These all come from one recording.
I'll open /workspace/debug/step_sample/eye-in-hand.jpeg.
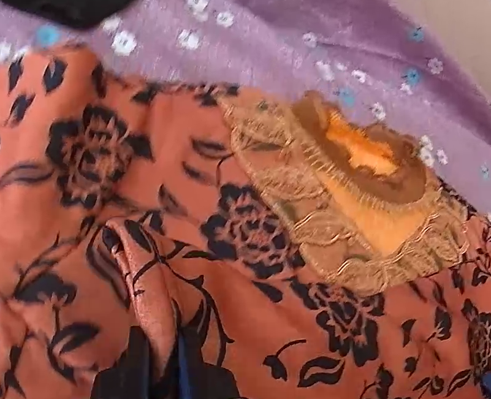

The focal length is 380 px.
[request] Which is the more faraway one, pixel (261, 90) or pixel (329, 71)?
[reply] pixel (329, 71)
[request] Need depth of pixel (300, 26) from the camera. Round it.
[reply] 40 cm
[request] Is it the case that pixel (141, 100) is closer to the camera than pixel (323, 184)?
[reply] yep
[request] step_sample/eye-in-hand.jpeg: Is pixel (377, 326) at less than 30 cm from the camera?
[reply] yep
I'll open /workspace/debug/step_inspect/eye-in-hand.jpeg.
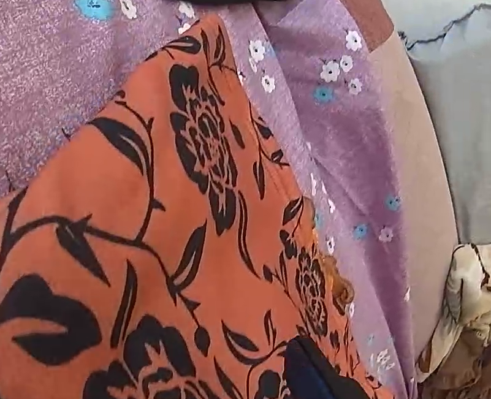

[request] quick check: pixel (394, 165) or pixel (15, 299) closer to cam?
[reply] pixel (15, 299)
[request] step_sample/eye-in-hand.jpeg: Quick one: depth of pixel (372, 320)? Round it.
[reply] 22 cm
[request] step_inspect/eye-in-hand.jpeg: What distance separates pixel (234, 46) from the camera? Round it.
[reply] 31 cm
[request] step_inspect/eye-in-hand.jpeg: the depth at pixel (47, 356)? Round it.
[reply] 7 cm
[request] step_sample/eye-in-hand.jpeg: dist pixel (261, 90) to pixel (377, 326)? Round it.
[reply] 20 cm
